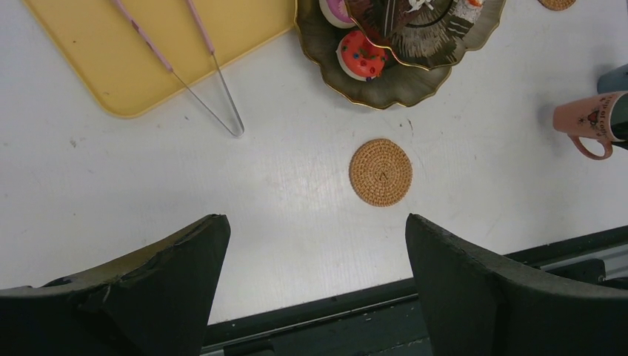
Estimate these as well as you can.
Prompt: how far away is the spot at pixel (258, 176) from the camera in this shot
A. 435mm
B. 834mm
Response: A

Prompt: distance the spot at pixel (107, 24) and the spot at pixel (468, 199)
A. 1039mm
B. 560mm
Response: B

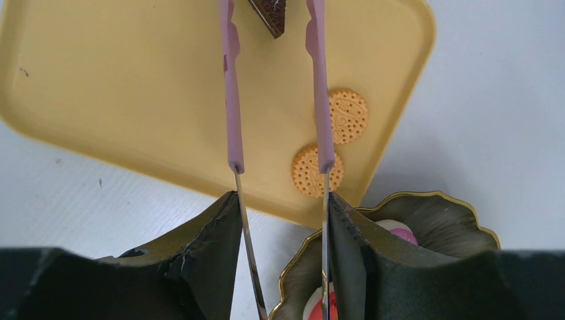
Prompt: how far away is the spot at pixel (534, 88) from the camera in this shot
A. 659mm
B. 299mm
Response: B

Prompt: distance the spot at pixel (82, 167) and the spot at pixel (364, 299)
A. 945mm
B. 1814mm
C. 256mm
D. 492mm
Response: C

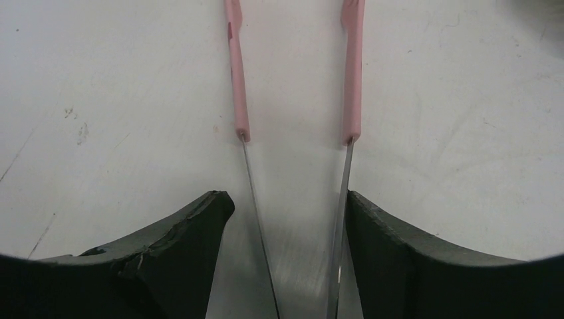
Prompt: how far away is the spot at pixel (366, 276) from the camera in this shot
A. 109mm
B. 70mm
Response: A

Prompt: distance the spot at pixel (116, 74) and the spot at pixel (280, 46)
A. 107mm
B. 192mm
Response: A

